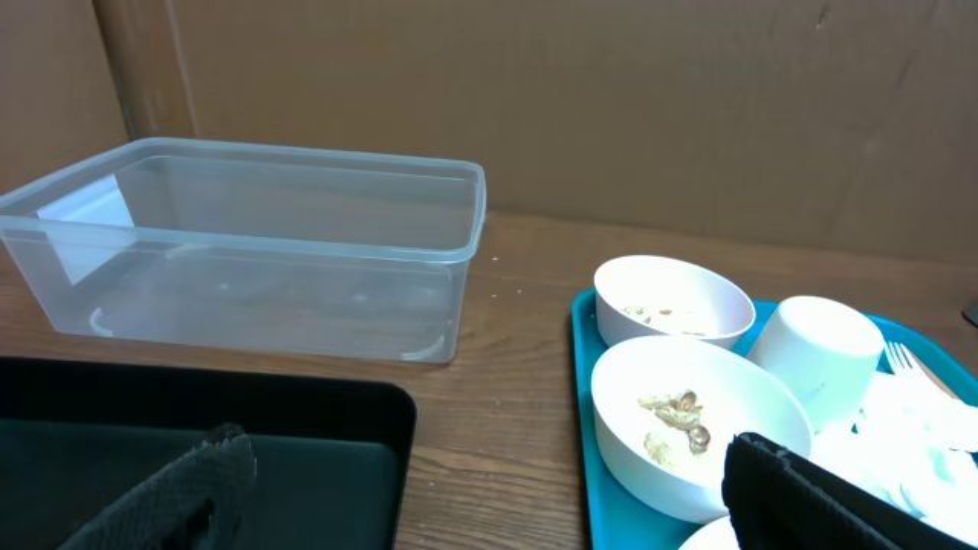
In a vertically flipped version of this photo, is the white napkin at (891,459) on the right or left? Right.
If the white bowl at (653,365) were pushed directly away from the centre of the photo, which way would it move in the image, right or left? Right.
